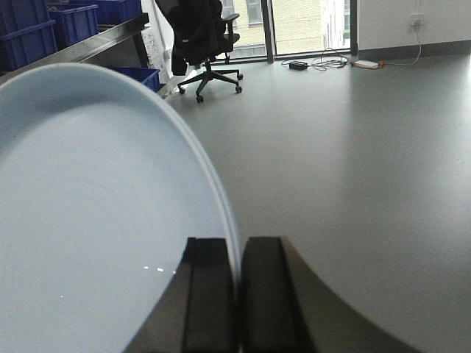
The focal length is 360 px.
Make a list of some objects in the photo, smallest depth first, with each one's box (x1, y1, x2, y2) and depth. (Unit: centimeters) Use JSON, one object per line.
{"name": "blue plastic crate", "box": [0, 20, 57, 71], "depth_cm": 165.9}
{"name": "blue plastic crate", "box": [48, 4, 99, 49], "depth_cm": 200.6}
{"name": "black office chair", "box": [155, 0, 244, 103], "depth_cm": 308.6}
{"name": "white power strip", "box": [353, 60, 379, 69], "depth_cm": 333.3}
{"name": "black power adapter", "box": [288, 61, 308, 71], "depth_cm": 363.4}

